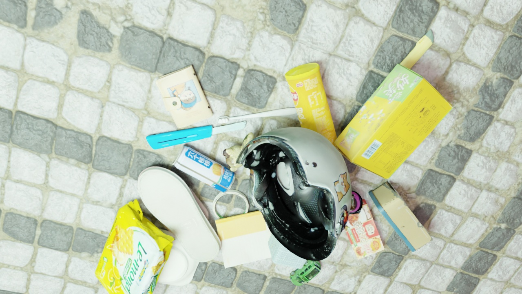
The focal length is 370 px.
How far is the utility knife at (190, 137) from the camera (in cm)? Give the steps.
Edge pixels: (147, 142), (245, 125)
Real size across the view ≈ 21.8 cm
Size in the image = √((245 − 147)² + (142 − 125)²) = 99 px
Depth = focal length × real size / size in the image = 370 × 21.8 / 99 = 81.5 cm
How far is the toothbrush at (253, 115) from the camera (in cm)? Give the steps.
Edge pixels: (217, 120), (296, 110)
Real size across the view ≈ 17.1 cm
Size in the image = √((296 − 217)² + (120 − 110)²) = 80 px
Depth = focal length × real size / size in the image = 370 × 17.1 / 80 = 79.1 cm
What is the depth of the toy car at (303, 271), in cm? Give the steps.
Edge pixels: (292, 282), (320, 263)
Real size across the view ≈ 9.0 cm
Size in the image = √((320 − 292)² + (282 − 263)²) = 34 px
Depth = focal length × real size / size in the image = 370 × 9.0 / 34 = 97.9 cm
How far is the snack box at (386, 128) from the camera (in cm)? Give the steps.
Edge pixels: (428, 81), (355, 164)
Real size across the view ≈ 23.1 cm
Size in the image = √((428 − 355)² + (164 − 81)²) = 111 px
Depth = focal length × real size / size in the image = 370 × 23.1 / 111 = 77.0 cm
